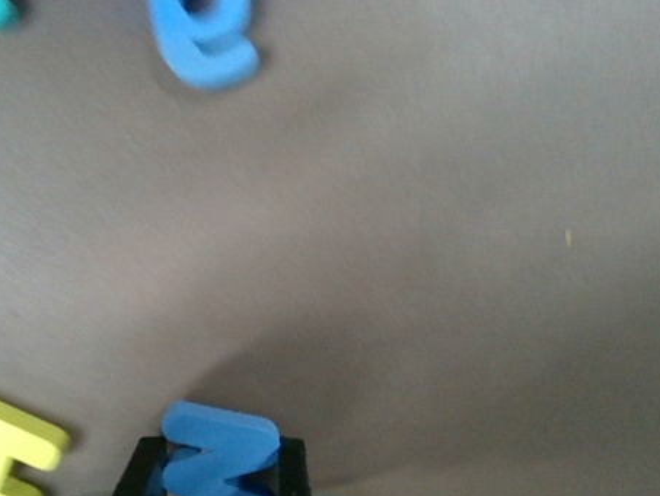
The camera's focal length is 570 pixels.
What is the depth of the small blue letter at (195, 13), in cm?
14.0
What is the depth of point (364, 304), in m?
0.15
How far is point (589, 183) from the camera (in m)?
0.15
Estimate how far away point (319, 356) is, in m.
0.16
